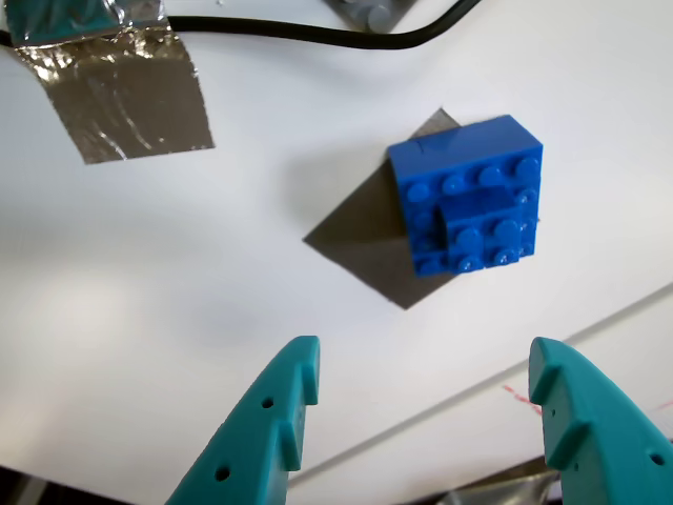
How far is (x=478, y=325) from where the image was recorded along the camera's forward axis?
0.14m

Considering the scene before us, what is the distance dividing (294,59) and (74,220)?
75 millimetres

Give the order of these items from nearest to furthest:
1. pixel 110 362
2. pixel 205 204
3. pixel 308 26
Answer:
pixel 308 26 < pixel 205 204 < pixel 110 362

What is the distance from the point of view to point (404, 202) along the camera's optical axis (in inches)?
3.38

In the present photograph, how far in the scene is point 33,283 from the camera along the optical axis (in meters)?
0.13

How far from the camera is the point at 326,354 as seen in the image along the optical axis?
0.15 meters

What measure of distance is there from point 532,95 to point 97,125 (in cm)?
10.2

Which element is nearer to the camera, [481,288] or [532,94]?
[532,94]

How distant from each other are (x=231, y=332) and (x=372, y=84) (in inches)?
3.69

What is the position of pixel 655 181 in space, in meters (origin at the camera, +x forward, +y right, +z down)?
(0.107, 0.089, -0.026)

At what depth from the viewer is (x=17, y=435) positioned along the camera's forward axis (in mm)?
208

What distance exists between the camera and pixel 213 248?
118 millimetres

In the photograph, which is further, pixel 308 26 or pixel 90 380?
pixel 90 380

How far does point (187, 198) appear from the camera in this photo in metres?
0.11

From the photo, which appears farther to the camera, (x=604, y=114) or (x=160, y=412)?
(x=160, y=412)

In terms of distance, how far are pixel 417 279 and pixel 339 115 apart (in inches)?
2.27

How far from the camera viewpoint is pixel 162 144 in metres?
0.10

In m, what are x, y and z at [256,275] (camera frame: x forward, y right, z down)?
(0.125, -0.022, -0.001)

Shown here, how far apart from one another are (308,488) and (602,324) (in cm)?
18.1

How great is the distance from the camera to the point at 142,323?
0.14 meters

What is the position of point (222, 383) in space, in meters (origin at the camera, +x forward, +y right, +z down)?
(0.164, -0.042, 0.044)

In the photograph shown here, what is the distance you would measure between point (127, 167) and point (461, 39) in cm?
8.4

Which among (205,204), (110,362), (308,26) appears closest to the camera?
(308,26)
